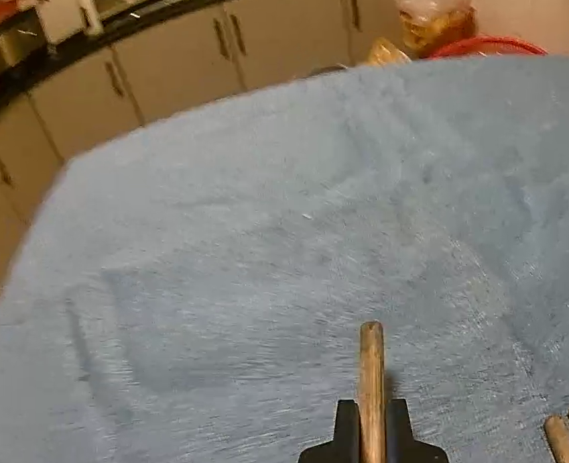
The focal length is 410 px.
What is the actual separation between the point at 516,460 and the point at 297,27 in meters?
1.315

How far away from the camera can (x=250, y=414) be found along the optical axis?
0.145 m

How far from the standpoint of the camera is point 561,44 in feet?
2.157

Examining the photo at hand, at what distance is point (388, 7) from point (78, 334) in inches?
51.32

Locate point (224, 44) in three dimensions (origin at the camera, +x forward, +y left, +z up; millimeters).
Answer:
(1217, 212, 598)

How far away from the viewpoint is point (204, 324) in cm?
18.5

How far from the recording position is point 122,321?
201 mm

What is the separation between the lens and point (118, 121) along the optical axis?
4.359 ft

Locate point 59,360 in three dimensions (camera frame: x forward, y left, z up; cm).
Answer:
(19.3, 12.5, -6.2)

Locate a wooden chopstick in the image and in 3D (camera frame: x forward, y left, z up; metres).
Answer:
(370, 383), at (0.116, -0.025, -0.045)

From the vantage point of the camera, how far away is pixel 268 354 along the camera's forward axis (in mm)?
164

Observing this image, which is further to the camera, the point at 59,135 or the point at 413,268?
the point at 59,135

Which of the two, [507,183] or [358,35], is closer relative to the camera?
[507,183]

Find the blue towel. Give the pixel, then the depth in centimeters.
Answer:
[265, 222], 23.1 centimeters

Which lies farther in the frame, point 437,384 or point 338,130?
point 338,130

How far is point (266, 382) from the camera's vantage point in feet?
0.504

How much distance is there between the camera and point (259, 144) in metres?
0.307

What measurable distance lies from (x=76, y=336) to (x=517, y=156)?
28.4cm

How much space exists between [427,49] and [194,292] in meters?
1.119
